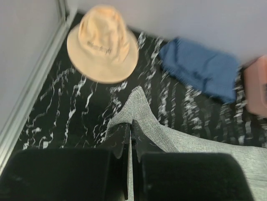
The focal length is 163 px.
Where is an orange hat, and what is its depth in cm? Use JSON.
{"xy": [102, 41], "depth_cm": 51.2}
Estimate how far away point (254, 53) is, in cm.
65.2
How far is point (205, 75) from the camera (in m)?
0.61
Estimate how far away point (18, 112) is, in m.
0.46
